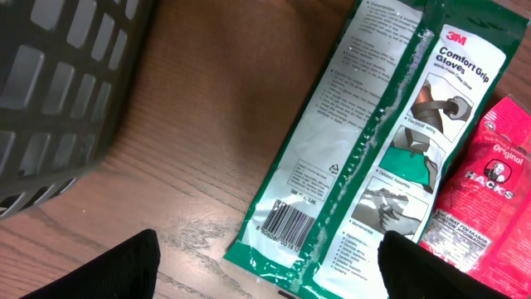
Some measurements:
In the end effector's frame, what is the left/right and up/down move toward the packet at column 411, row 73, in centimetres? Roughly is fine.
12 centimetres right, then 3 centimetres up
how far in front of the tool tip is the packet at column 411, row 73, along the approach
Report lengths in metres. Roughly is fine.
around 0.15 metres
